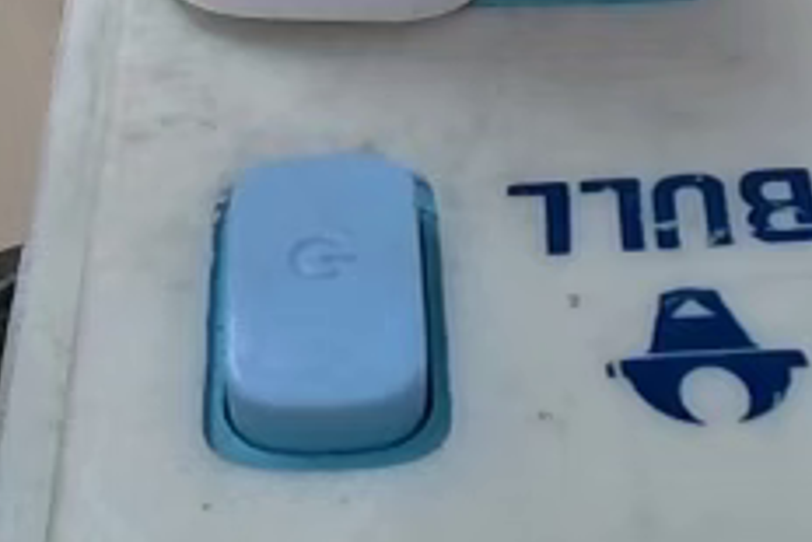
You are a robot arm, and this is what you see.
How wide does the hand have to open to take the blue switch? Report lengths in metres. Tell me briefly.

Approximately 0.012 m.

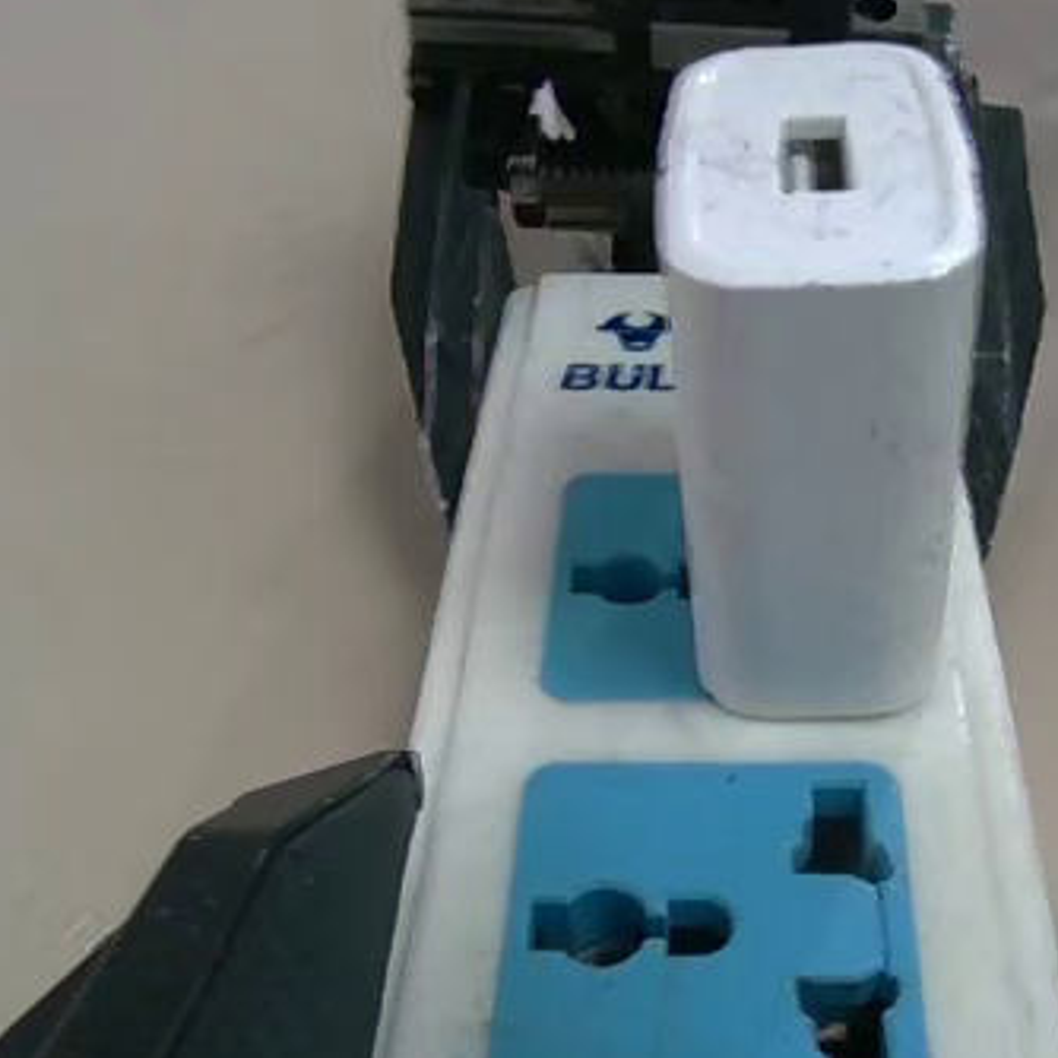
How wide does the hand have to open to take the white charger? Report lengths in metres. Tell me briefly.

Approximately 0.022 m.

